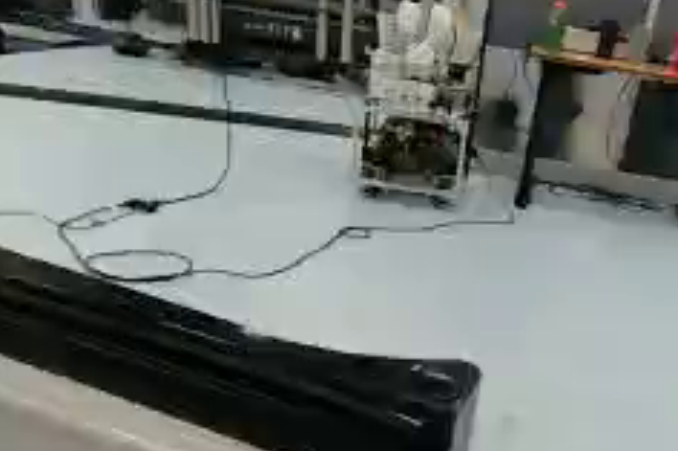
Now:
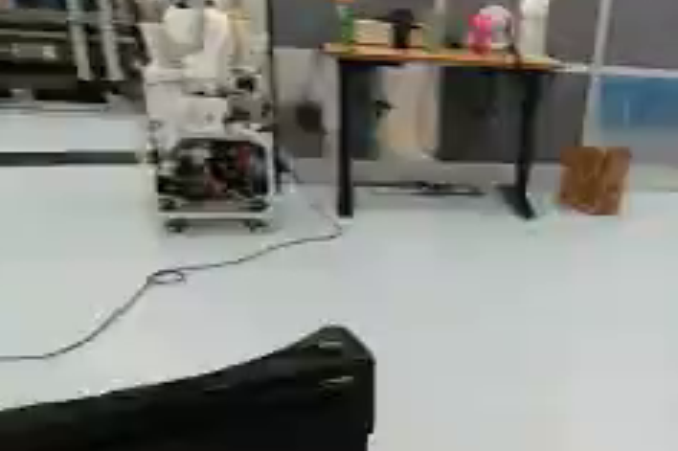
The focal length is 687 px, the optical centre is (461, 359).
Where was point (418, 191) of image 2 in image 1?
[593, 195]
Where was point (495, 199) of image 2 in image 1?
[668, 215]
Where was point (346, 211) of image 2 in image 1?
[522, 202]
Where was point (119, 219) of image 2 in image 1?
[325, 179]
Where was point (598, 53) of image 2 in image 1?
out of view
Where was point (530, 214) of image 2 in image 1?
out of view
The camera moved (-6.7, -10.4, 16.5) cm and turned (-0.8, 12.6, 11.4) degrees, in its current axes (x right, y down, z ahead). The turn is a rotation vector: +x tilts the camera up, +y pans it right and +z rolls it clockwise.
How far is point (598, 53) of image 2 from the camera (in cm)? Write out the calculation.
In image 1: out of view, so can't triangulate
Depth by eye ~ 363.3 cm
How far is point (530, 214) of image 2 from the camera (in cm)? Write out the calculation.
In image 1: out of view, so can't triangulate
Depth by eye ~ 344.4 cm
